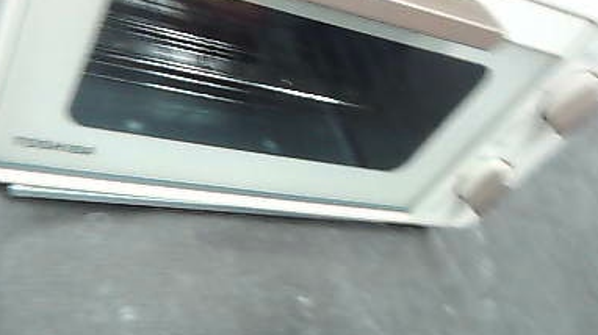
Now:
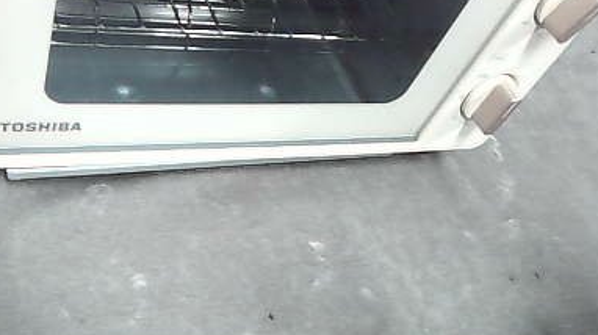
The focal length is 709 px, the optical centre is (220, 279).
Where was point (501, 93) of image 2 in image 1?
[495, 177]
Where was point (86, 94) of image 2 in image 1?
[103, 121]
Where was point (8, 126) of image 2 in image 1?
[22, 140]
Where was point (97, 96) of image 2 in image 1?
[114, 124]
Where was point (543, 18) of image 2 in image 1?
[546, 111]
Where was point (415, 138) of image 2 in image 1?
[408, 210]
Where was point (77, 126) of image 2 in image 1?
[90, 150]
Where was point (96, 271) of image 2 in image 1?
[85, 299]
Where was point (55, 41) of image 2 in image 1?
[84, 63]
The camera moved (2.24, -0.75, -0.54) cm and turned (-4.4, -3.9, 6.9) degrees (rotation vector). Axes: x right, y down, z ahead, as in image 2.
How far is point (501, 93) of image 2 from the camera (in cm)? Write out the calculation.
Match in image 1: (495, 177)
Lens distortion: small
With the camera's turn undone = (495, 177) rotated by (4.4, 3.9, -6.9) degrees = (539, 80)
Shift in x = 539 - 501 = 38 px
Pixels from centre = 539 - 220 = 319 px
Depth = (focal length · move right - pixels from centre · move ahead) / shift = (709 · 2.24 - 319 · (-0.54)) / 38 = (1588.16 - (-172.26)) / 38 = 1760.42 / 38 = 46.3 cm
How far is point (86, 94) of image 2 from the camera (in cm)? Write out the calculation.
Match in image 1: (103, 121)
Lens distortion: small
With the camera's turn undone = (103, 121) rotated by (4.4, 3.9, -6.9) degrees = (129, 77)
Shift in x = 129 - 86 = 43 px
Pixels from centre = 129 - 220 = -91 px
Depth = (focal length · move right - pixels from centre · move ahead) / shift = (709 · 2.24 - (-91) · (-0.54)) / 43 = (1588.16 - 49.14) / 43 = 1539.02 / 43 = 35.8 cm
